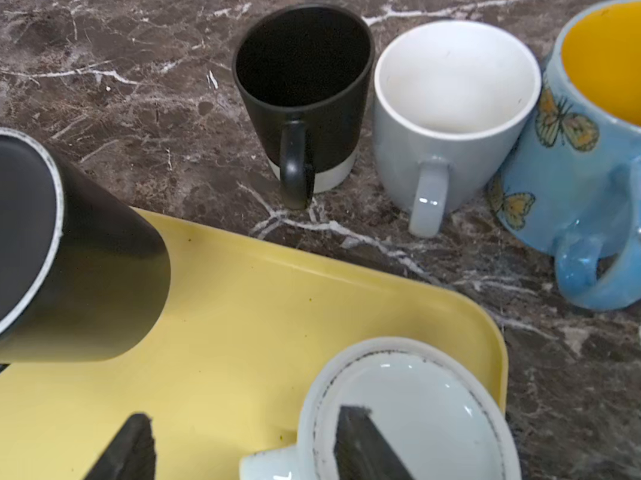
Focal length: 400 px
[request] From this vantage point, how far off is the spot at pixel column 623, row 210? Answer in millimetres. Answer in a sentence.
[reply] Relative to the camera, the spot at pixel column 623, row 210 sits at a depth of 226 millimetres.
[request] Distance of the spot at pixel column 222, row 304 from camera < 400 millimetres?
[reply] yes
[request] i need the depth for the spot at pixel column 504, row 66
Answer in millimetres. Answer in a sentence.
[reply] The spot at pixel column 504, row 66 lies at roughly 239 millimetres from the camera.
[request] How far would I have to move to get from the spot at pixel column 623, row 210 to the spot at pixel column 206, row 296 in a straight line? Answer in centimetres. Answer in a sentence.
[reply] The Euclidean distance from the spot at pixel column 623, row 210 to the spot at pixel column 206, row 296 measures 24.0 centimetres.
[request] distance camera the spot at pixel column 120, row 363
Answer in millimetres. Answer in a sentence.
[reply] The camera is separated from the spot at pixel column 120, row 363 by 267 millimetres.
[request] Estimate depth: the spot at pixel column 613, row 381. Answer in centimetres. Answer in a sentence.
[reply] The z-distance from the camera to the spot at pixel column 613, row 381 is 26.1 centimetres.
